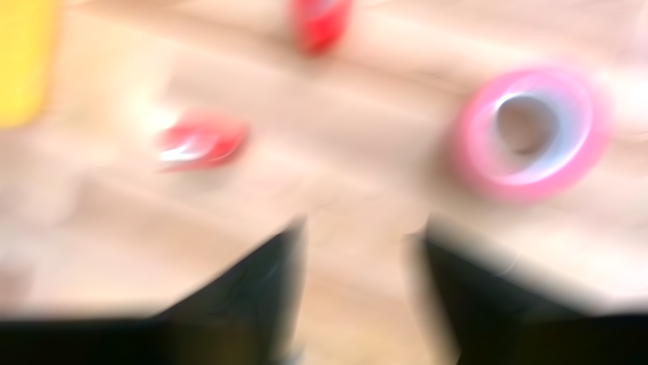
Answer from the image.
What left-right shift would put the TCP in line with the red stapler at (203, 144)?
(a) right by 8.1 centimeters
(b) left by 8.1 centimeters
b

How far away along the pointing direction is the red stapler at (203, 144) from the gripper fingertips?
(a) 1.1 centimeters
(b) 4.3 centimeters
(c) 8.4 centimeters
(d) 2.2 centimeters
c

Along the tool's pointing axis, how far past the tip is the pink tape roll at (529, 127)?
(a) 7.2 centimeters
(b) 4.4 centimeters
a

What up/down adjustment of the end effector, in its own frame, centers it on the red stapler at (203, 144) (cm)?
Up by 1.1 centimeters.

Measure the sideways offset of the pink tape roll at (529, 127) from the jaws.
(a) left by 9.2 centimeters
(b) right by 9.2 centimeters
b

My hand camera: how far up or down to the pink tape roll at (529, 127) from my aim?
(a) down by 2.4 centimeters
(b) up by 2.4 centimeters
b

